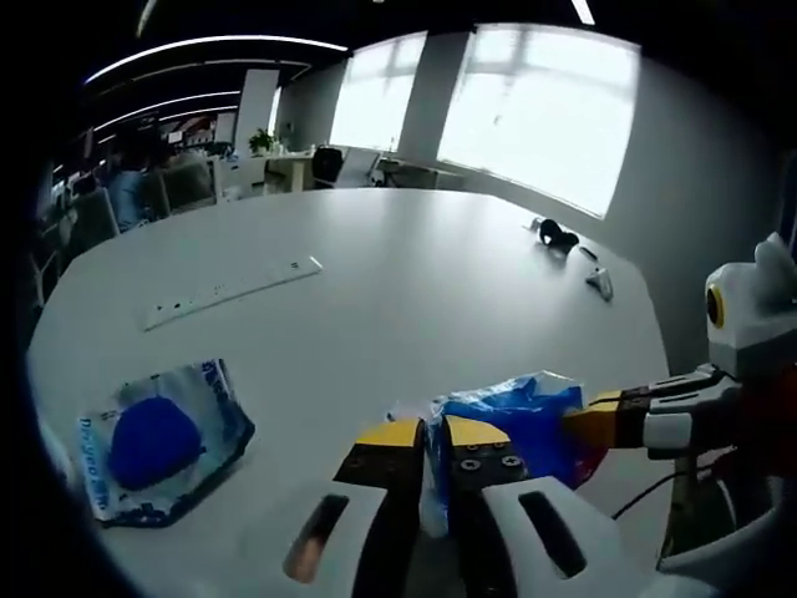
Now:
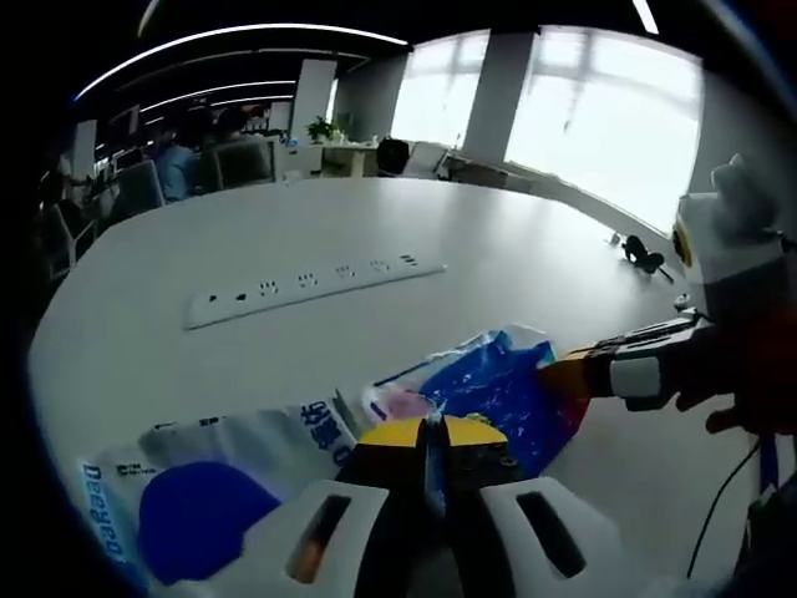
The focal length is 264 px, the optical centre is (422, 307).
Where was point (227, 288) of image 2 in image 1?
[170, 300]
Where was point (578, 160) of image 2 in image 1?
[509, 152]
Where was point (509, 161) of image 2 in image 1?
[442, 159]
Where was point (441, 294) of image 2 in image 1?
[313, 289]
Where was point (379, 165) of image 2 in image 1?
[314, 174]
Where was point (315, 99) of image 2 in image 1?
[258, 109]
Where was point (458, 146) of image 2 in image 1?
[393, 148]
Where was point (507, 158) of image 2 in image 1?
[440, 157]
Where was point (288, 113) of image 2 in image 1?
[232, 126]
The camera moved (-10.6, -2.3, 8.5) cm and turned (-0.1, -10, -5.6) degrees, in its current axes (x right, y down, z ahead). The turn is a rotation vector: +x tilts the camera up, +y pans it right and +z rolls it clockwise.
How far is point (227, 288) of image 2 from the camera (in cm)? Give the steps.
Match in image 1: (170, 300)
Lens distortion: too large to triangulate
Depth by eye: about 21.4 cm
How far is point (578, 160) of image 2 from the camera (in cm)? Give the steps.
Match in image 1: (509, 152)
Lens distortion: too large to triangulate
Depth by eye: about 175.1 cm
